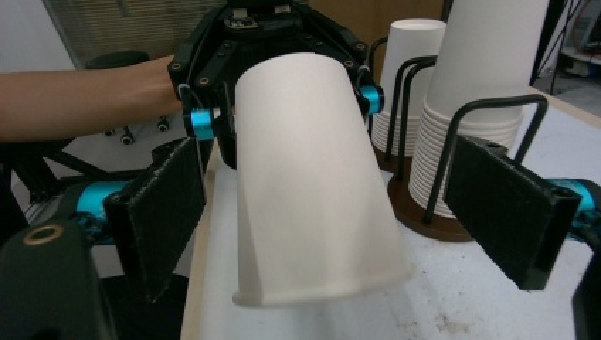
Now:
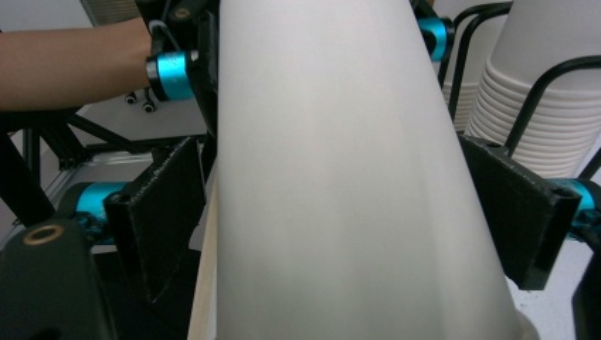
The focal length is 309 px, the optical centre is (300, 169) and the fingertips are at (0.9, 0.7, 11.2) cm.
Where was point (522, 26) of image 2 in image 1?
[443, 76]
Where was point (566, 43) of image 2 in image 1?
[471, 89]
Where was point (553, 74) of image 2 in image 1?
[464, 111]
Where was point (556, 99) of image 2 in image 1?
[468, 129]
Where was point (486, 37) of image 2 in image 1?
[422, 82]
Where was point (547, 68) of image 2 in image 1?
[460, 106]
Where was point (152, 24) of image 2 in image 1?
[180, 86]
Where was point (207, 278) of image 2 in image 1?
[197, 286]
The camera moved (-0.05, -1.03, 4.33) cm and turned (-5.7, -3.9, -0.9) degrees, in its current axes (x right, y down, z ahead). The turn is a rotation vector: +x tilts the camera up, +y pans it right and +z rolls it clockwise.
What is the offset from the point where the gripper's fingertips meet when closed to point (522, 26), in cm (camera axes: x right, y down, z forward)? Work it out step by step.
In image 1: (443, 76)
Lens distortion: small
Without the rotation = (443, 76) rotated by (5.7, 3.9, 0.9) degrees = (477, 40)
Parallax in x = 477 - 522 = -45 px
Pixels from centre = 477 - 300 = 177 px
Depth = (focal length * move right - pixels from centre * move ahead) / parallax = (309 * (-0.05) - 177 * 4.33) / (-45) = (-15.45 - 766.41) / (-45) = -781.86 / (-45) = 17.4 cm
Right of the camera: about 12.6 cm
Down from the camera: about -8.2 cm
From the fingertips = (right, down, depth) - fingertips = (12.6, -8.2, 17.4) - (0.9, 0.7, 11.2) = (11.7, -8.9, 6.2) cm
Is that point where the fingertips would close? no
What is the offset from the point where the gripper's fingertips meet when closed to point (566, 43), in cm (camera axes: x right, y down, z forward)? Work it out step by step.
In image 1: (471, 89)
Lens distortion: small
Without the rotation = (471, 89) rotated by (5.7, 3.9, 0.9) degrees = (507, 54)
Parallax in x = 507 - 566 = -59 px
Pixels from centre = 507 - 300 = 207 px
Depth = (focal length * move right - pixels from centre * move ahead) / parallax = (309 * (-0.05) - 207 * 4.33) / (-59) = (-15.45 - 896.31) / (-59) = -911.76 / (-59) = 15.5 cm
Right of the camera: about 13.5 cm
Down from the camera: about -6.4 cm
From the fingertips = (right, down, depth) - fingertips = (13.5, -6.4, 15.5) - (0.9, 0.7, 11.2) = (12.6, -7.1, 4.3) cm
Is that point where the fingertips would close? no
